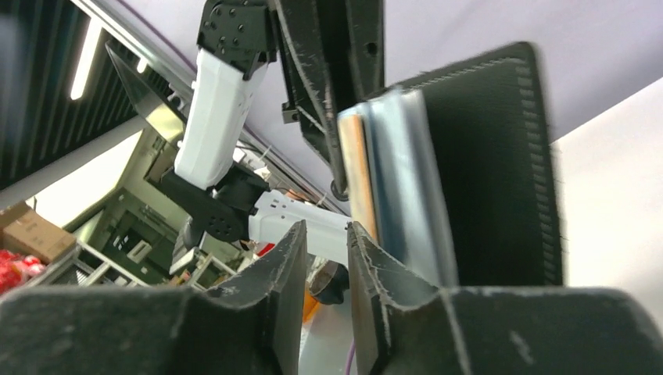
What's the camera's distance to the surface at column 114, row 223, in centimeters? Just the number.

460.0

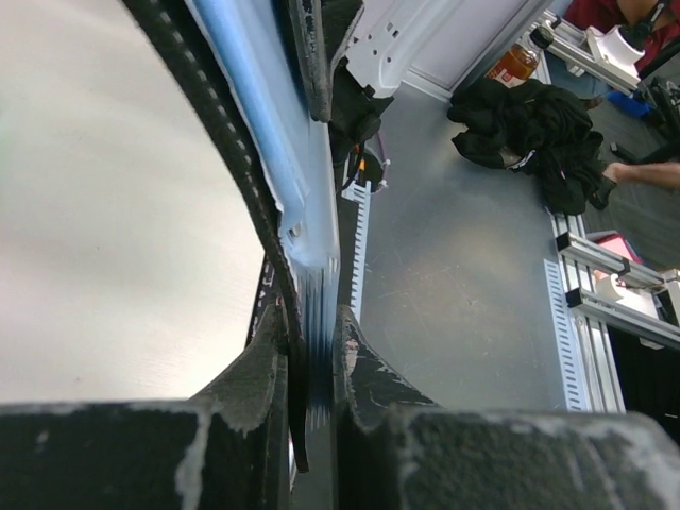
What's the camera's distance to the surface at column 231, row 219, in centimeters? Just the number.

54.5

